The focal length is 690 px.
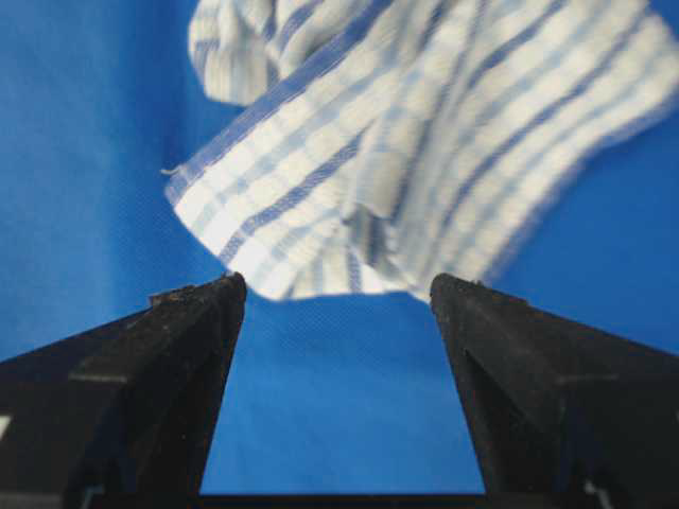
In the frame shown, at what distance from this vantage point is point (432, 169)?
9.60 inches

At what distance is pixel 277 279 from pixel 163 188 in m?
0.05

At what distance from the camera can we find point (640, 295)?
10.24 inches

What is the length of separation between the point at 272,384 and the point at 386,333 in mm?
46

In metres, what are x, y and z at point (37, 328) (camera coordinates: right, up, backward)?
(-0.106, -0.023, -0.245)

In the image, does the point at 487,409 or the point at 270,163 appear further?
the point at 270,163

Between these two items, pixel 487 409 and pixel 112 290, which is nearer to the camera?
pixel 487 409

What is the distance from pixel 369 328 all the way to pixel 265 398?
1.80 inches

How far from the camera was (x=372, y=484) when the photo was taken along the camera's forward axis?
0.834 ft

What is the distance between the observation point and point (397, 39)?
0.24 m

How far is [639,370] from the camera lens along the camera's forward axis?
0.284ft

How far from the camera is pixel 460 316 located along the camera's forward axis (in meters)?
0.13

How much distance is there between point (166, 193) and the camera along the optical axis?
0.25 metres

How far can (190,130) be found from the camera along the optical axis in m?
0.25

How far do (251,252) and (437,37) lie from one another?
0.329 feet

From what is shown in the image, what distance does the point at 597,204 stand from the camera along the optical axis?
0.853 ft

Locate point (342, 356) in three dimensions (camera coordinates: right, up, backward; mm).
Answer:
(3, -34, -254)

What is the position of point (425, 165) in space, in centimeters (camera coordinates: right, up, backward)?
(3.2, 3.5, -24.3)

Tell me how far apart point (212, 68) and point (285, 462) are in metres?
0.15

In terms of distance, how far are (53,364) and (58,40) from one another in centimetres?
19.7

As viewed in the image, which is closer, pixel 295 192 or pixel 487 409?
pixel 487 409
